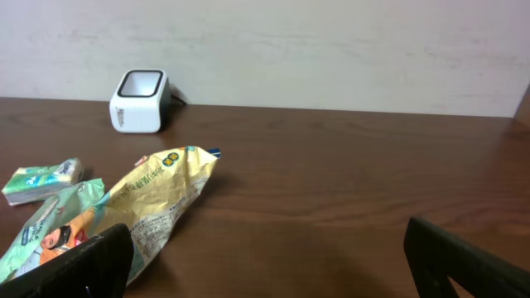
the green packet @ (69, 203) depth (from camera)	27.8 centimetres
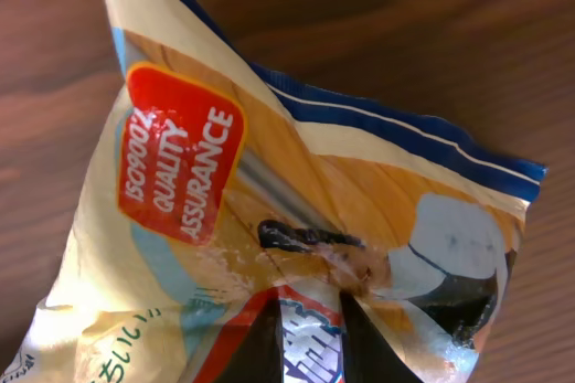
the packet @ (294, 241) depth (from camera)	9.5 centimetres
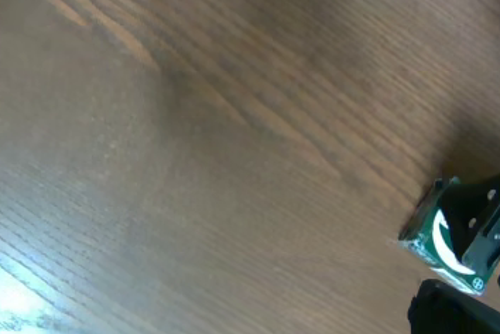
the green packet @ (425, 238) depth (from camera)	33.3 centimetres
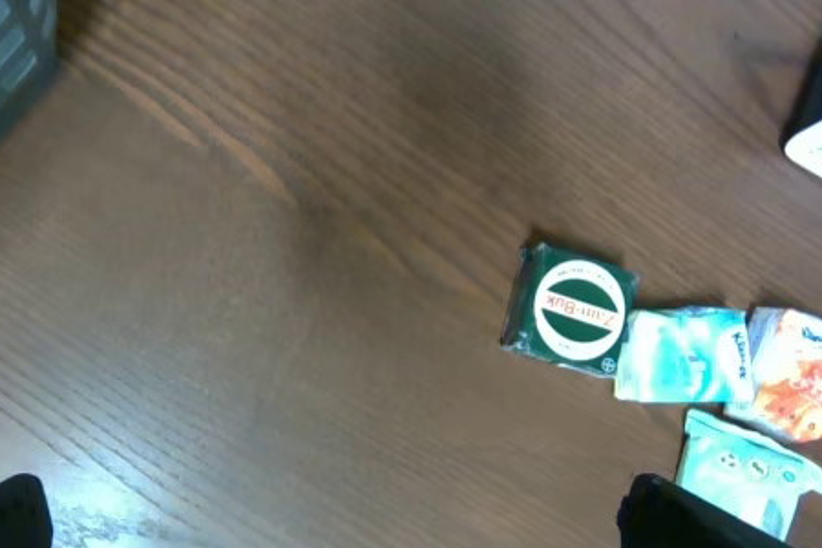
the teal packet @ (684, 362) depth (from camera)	33.3 centimetres
